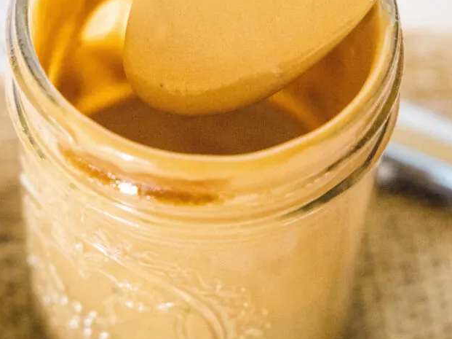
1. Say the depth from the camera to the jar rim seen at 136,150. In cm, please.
around 22 cm
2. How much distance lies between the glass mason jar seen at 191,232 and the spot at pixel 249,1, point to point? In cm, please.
around 5 cm
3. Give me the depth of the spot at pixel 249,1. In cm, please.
around 24 cm
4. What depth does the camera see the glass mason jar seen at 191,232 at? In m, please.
around 0.22 m
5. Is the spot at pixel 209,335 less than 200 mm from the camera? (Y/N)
N
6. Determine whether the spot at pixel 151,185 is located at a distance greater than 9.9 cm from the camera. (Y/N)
Y
